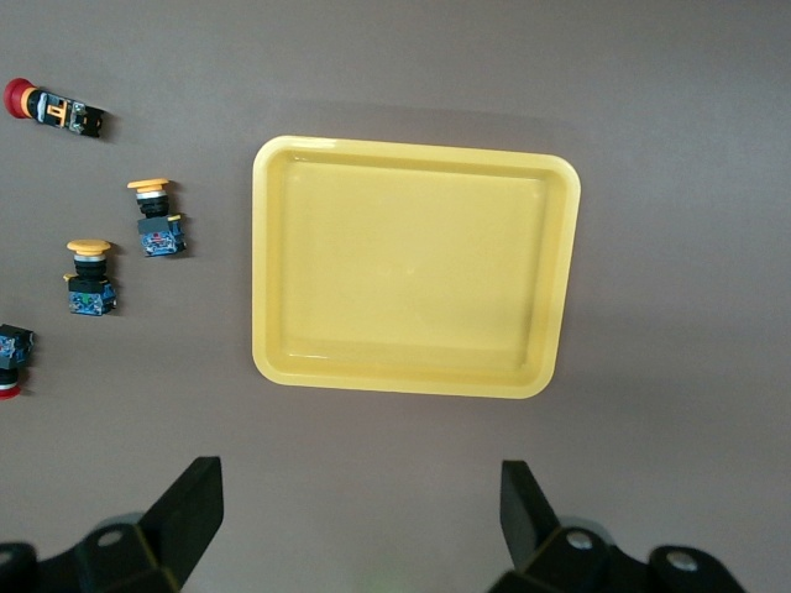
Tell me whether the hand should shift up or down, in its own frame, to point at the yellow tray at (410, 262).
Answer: It's up in the gripper's frame.
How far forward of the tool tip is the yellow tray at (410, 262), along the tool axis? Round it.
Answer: Around 0.37 m to go.
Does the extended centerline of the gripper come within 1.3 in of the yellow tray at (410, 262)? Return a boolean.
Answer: false
